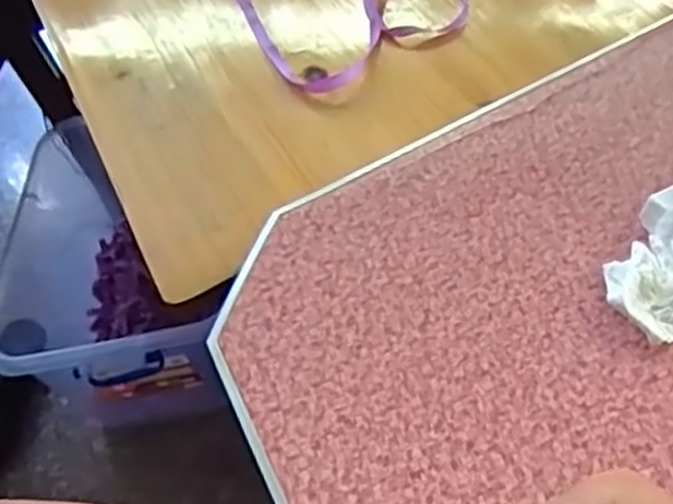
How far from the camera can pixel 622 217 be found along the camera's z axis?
46.2cm

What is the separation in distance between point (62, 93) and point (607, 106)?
3.846 ft

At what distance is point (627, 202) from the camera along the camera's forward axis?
18.39 inches

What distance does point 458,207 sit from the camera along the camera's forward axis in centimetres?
49.5

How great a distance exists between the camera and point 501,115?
530 millimetres

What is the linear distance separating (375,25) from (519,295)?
31.1 cm

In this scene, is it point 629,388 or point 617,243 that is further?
point 617,243

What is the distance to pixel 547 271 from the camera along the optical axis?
45.4cm

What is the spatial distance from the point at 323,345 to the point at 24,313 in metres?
1.13

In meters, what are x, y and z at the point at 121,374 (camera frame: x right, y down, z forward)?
(-0.271, 0.156, 1.130)

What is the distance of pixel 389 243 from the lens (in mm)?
491

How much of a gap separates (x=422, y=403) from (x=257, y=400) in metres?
0.09

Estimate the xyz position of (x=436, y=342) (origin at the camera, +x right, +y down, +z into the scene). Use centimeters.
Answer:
(5.8, 5.0, 44.6)

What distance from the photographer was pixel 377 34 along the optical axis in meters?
0.66

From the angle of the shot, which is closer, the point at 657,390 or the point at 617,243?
the point at 657,390

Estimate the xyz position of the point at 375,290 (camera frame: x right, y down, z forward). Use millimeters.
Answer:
(25, 22, 475)

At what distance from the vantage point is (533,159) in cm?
50.3

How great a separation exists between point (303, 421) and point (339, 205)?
0.15 meters

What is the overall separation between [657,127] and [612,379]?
18.7 cm

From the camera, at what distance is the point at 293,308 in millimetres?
482
